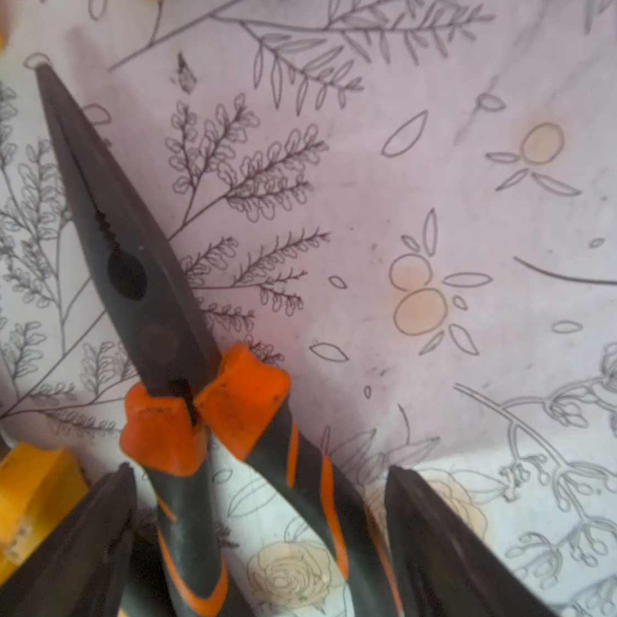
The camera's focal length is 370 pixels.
Operator: my fingertips and the orange long-nose pliers near (134,281): how far apart in cm?
Robot: 6 centimetres.
